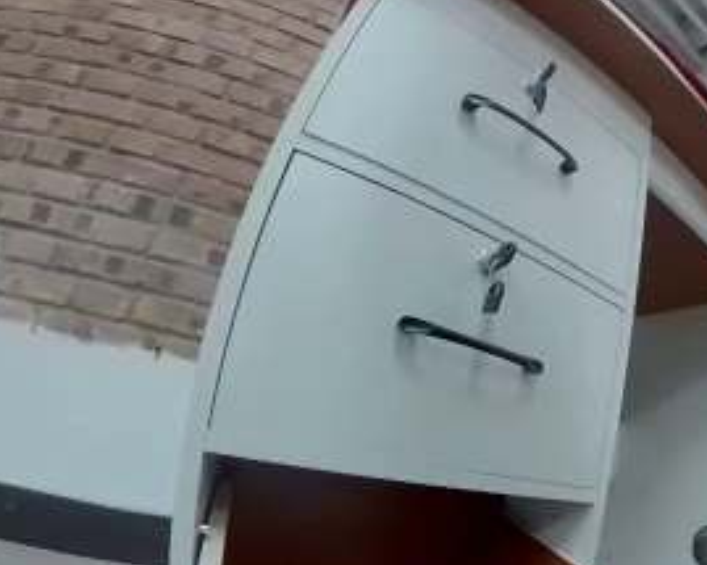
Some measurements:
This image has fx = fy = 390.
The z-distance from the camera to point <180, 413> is 72.1 centimeters.
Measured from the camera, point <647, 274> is 66.9 centimeters away.
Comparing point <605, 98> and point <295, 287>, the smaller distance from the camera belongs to point <295, 287>.
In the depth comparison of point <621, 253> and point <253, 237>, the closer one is point <253, 237>.
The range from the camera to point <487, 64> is 34.1 centimeters.
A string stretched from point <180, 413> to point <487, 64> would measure 69.4 centimeters.
